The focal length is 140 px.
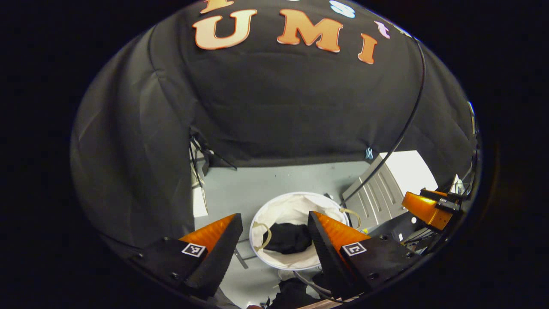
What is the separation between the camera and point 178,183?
2.272 ft

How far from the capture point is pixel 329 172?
1.18 meters

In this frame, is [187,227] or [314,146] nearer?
[187,227]

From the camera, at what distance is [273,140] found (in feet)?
3.27

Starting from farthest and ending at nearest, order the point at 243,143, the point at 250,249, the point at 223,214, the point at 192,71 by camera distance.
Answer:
the point at 243,143
the point at 223,214
the point at 250,249
the point at 192,71

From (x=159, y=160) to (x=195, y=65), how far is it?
611 millimetres

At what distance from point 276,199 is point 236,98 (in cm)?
65.3

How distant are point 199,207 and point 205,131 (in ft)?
1.99

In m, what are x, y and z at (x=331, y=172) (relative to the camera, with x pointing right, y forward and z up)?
(0.530, 1.180, -0.167)

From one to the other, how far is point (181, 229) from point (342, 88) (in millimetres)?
1377

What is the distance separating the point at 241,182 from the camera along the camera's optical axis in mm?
1046

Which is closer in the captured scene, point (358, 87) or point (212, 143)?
point (358, 87)

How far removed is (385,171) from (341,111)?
1.700 feet

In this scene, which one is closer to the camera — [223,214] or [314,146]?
[223,214]

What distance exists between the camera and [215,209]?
2.763 feet

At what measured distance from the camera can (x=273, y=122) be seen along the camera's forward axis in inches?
34.77

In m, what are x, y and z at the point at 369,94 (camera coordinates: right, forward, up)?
(0.636, 0.658, 0.469)

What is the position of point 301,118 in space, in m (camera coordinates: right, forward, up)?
(0.181, 0.859, 0.284)

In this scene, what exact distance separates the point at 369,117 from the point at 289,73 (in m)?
0.68

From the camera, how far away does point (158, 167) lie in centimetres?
52.7

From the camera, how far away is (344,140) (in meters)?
1.01

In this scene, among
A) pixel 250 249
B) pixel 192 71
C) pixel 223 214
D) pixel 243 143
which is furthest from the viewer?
pixel 243 143

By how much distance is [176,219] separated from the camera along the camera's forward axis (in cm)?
56.5
